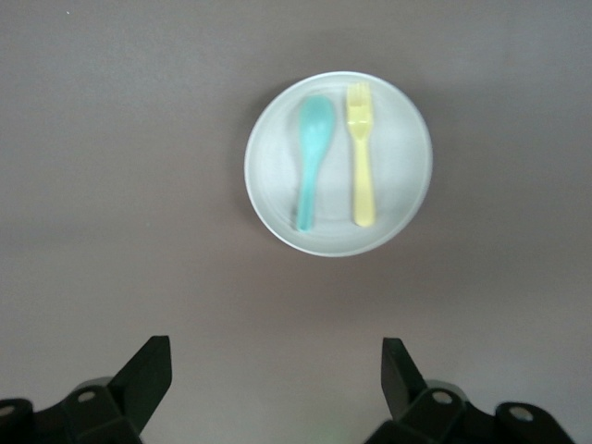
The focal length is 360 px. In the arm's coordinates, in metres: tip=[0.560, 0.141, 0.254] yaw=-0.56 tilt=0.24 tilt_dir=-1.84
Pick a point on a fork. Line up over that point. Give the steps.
Fork: pixel (363, 157)
Spot straight below the gripper: (273, 211)
Error right in the image ≈ 0.099 m
Error up in the image ≈ 0.056 m
Image right, in the arm's axes = (cos(yaw), sin(yaw)) = (cos(-0.56), sin(-0.56)) = (0.847, -0.531)
Image up, in the arm's axes = (-sin(yaw), cos(yaw)) = (0.531, 0.847)
Move = error right · image right + error up · image up = 0.099 · (0.847, -0.531) + 0.056 · (0.531, 0.847) = (0.114, -0.005) m
New position = tip + move = (0.560, 0.141) + (0.114, -0.005) = (0.674, 0.136) m
Length of the move = √(0.114² + (-0.005)²) = 0.114 m
Already lined up (within 0.02 m)? 0.114 ≥ 0.02, so no
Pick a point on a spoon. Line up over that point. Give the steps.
Spoon: pixel (312, 160)
Spot straight below the gripper: (273, 211)
Error right in the image ≈ 0.043 m
Error up in the image ≈ 0.055 m
Image right, in the arm's axes = (cos(yaw), sin(yaw)) = (cos(-0.56), sin(-0.56)) = (0.847, -0.531)
Image up, in the arm's axes = (-sin(yaw), cos(yaw)) = (0.531, 0.847)
Move = error right · image right + error up · image up = 0.043 · (0.847, -0.531) + 0.055 · (0.531, 0.847) = (0.066, 0.024) m
New position = tip + move = (0.560, 0.141) + (0.066, 0.024) = (0.626, 0.165) m
Length of the move = √(0.066² + 0.024²) = 0.070 m
Already lined up (within 0.02 m)? 0.070 ≥ 0.02, so no
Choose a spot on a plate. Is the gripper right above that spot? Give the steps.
Plate: pixel (398, 138)
Spot straight below the gripper: (273, 211)
Error right in the image ≈ 0.137 m
Error up in the image ≈ 0.077 m
Image right, in the arm's axes = (cos(yaw), sin(yaw)) = (cos(-0.56), sin(-0.56)) = (0.847, -0.531)
Image up, in the arm's axes = (-sin(yaw), cos(yaw)) = (0.531, 0.847)
Move = error right · image right + error up · image up = 0.137 · (0.847, -0.531) + 0.077 · (0.531, 0.847) = (0.157, -0.008) m
New position = tip + move = (0.560, 0.141) + (0.157, -0.008) = (0.717, 0.133) m
Length of the move = √(0.157² + (-0.008)²) = 0.157 m
Lined up (within 0.02 m)? 0.157 ≥ 0.02, so no
